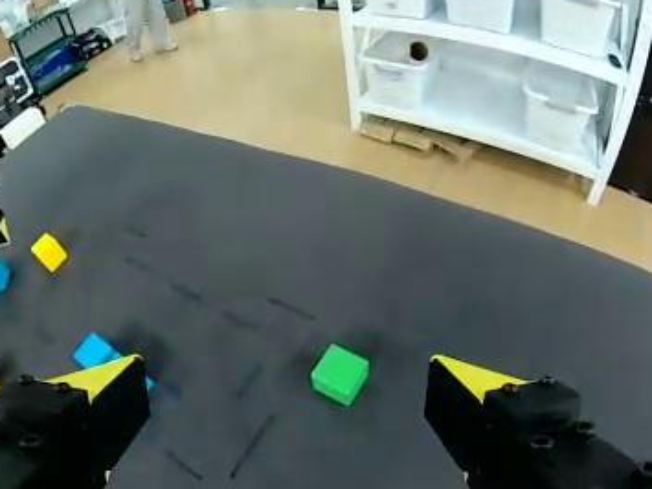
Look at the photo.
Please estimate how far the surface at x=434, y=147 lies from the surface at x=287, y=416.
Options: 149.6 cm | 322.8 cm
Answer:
149.6 cm
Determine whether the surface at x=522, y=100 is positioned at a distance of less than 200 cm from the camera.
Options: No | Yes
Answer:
Yes
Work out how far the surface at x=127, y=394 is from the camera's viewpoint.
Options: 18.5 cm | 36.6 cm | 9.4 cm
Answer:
9.4 cm
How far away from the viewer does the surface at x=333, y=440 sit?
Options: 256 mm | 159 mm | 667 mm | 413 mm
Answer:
256 mm
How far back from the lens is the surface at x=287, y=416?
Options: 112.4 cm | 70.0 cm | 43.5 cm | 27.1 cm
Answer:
27.1 cm
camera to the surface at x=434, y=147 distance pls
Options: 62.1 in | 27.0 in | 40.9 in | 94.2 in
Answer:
62.1 in
